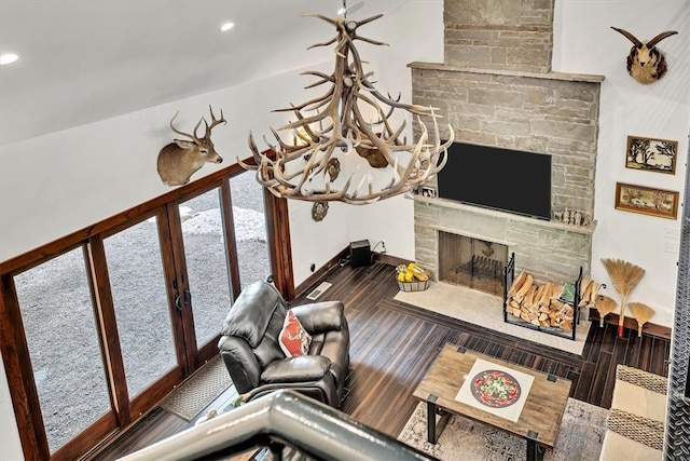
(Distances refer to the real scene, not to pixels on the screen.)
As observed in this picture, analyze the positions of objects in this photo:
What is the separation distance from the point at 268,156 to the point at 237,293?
63.0 inches

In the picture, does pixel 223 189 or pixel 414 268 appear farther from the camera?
pixel 414 268

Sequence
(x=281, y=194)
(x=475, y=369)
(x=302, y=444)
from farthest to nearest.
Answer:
(x=475, y=369), (x=281, y=194), (x=302, y=444)

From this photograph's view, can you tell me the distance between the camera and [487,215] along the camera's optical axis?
8.29 meters

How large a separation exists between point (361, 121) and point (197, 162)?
2774 mm

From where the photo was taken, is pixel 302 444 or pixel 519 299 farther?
pixel 519 299

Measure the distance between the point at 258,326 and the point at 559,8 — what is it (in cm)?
442

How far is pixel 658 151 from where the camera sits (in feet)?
22.8

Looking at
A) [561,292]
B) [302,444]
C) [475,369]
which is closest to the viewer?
[302,444]

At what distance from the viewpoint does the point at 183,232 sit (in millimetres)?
7023

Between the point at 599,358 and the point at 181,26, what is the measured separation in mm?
5494

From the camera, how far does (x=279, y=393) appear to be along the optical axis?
0.74m

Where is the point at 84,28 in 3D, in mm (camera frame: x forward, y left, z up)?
(3748, 1426, 1104)

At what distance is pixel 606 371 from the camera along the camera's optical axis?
23.5ft

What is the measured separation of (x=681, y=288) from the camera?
10.4 feet

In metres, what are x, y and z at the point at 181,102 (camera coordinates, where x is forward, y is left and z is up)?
(6.41, 1.53, 1.20)

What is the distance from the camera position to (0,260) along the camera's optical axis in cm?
510

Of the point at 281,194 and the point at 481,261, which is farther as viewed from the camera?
the point at 481,261

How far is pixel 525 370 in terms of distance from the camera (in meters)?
6.40

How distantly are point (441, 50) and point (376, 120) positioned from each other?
1.18m

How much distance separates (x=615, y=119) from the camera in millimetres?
7090

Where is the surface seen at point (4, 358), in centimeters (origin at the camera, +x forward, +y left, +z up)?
(535, 266, -100)

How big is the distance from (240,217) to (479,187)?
285 cm
